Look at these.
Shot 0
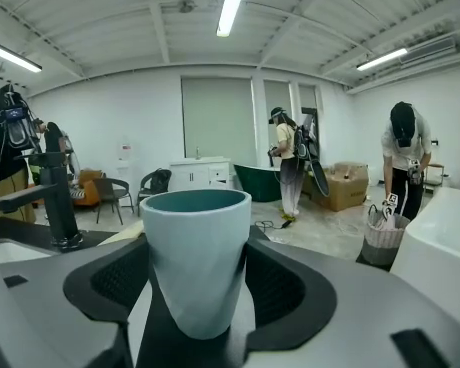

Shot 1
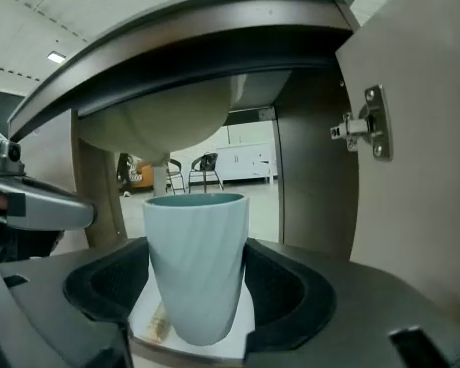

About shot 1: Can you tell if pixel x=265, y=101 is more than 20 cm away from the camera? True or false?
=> true
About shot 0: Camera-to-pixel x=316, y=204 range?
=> 250 cm
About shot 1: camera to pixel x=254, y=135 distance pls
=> 325 cm
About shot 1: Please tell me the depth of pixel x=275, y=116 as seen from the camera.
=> 49 cm
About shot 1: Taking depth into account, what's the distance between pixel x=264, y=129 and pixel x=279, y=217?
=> 299 cm
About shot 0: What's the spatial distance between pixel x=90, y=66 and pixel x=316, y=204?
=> 507 cm
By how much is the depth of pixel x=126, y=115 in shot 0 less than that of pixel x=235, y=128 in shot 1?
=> 90 cm
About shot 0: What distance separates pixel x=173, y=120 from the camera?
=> 262 cm
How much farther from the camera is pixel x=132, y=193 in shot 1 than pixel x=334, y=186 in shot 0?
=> 65 cm
